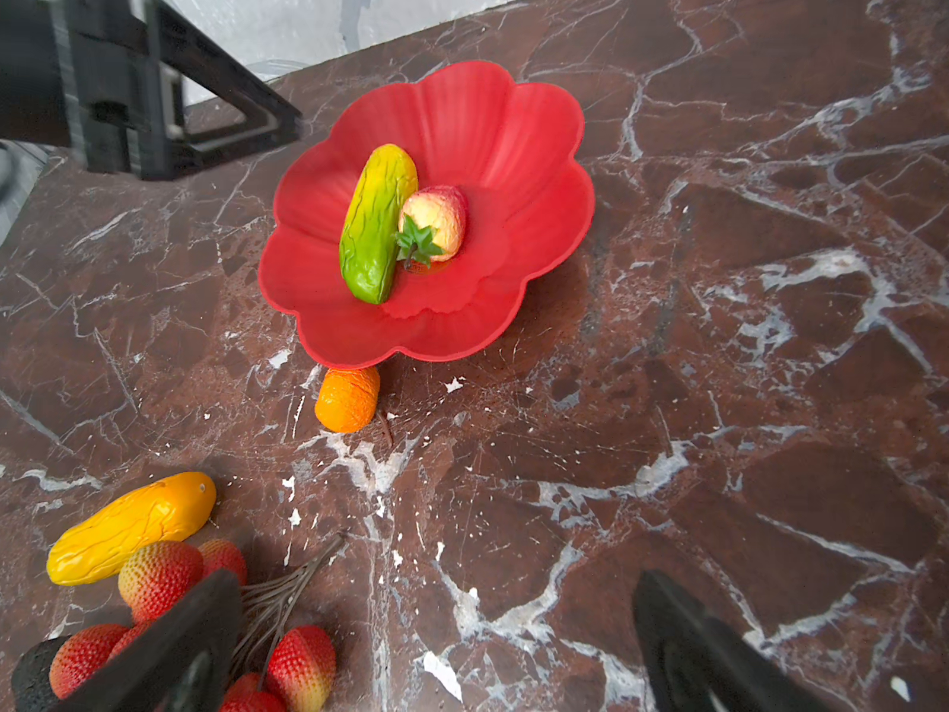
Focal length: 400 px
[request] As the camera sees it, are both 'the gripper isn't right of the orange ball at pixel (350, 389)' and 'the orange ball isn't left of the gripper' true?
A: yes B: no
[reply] B
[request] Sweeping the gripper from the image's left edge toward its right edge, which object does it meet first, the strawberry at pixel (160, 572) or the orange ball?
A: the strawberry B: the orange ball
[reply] A
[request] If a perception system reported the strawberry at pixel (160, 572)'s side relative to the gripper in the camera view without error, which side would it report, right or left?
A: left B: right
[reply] A
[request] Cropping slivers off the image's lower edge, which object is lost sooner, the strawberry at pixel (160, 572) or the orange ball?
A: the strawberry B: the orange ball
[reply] A
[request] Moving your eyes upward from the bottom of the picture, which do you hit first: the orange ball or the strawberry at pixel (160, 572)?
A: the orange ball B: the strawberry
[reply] B
